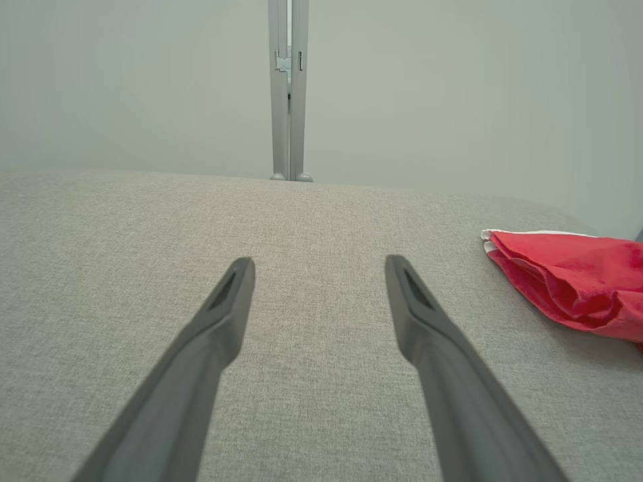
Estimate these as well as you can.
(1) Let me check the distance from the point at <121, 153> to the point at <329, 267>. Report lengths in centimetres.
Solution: 69.2 centimetres
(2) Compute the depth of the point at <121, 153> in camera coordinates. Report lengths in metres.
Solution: 0.736 metres
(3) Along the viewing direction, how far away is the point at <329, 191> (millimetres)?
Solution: 428 millimetres
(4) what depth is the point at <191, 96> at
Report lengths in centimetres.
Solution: 68.0 centimetres
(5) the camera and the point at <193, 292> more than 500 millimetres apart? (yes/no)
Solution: no
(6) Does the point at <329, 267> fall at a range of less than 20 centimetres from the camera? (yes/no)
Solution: no
